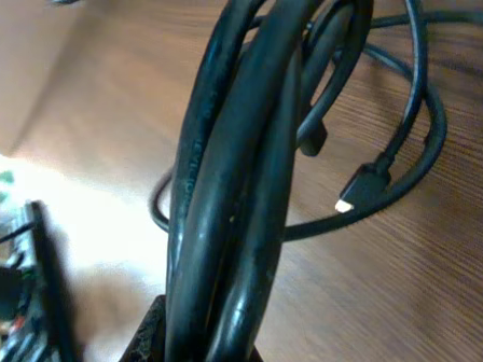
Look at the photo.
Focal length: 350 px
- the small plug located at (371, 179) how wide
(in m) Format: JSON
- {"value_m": 0.014}
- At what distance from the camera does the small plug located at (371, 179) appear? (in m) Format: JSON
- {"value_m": 0.170}
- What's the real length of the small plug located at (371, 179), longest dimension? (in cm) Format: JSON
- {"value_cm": 2.7}
